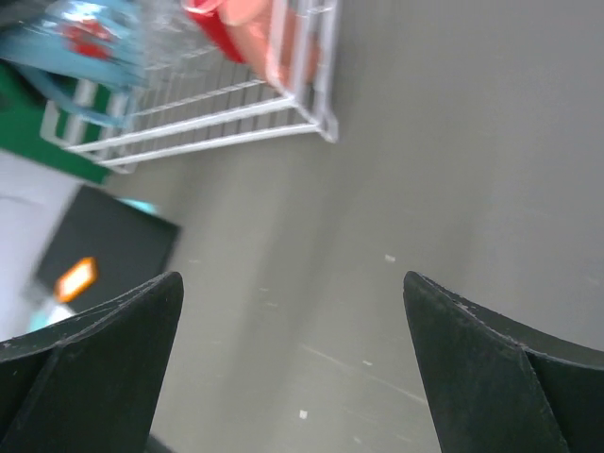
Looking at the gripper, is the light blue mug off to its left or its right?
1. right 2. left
2. left
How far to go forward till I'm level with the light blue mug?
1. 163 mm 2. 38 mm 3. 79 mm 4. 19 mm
1. 163 mm
